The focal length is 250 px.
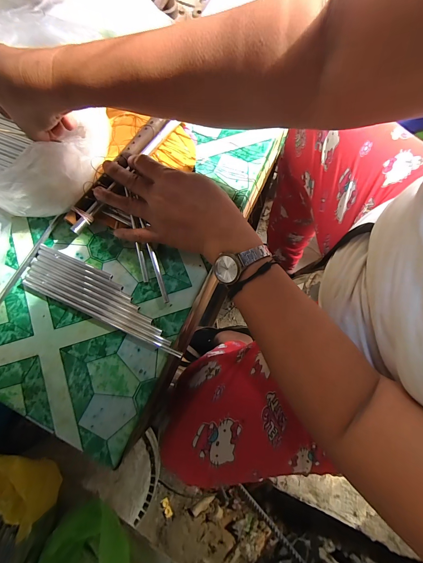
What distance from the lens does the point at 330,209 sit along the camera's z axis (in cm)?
44.9

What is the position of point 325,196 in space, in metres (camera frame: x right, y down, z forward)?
(0.205, -0.152, 0.454)

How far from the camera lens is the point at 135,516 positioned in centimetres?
57.7

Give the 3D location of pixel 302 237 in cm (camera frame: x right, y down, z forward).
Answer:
(23.2, -11.3, 64.7)

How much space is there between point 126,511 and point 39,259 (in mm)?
496

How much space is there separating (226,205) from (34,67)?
195mm

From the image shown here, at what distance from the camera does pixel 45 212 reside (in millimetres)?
308

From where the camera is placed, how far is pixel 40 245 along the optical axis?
30.9cm

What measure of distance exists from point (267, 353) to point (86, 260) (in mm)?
234

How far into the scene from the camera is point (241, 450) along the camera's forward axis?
29.5cm

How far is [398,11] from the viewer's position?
0.155 m

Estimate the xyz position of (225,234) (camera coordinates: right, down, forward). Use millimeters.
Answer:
(15, -47, 258)

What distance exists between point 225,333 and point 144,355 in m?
0.429

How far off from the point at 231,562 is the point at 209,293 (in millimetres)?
741

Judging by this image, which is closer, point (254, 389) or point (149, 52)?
point (149, 52)

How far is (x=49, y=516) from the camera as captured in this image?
352mm

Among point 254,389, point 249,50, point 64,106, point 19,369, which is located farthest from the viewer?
point 254,389

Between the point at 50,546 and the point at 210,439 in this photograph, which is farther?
the point at 50,546

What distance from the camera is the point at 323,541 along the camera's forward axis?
2.229 feet

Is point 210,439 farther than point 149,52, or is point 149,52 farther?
point 210,439

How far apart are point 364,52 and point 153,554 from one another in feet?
1.945

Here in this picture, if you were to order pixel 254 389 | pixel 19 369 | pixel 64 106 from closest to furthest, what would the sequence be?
pixel 64 106 → pixel 19 369 → pixel 254 389

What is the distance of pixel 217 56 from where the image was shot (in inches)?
7.75
